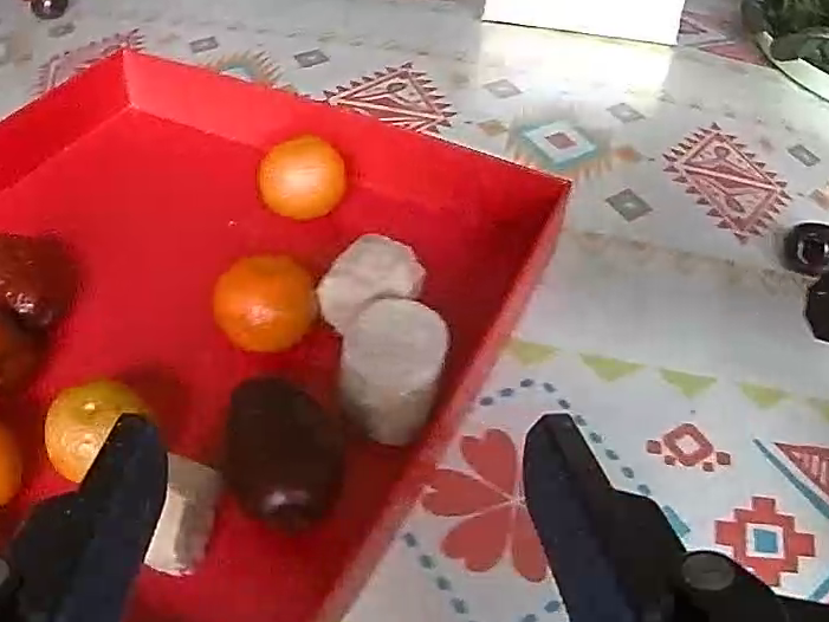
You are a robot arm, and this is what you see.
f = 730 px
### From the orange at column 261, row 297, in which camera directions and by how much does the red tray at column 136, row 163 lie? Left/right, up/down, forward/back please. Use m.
Left: 0.071 meters; up: 0.053 meters; forward: 0.099 meters.

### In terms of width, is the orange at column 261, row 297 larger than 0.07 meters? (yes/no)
No.

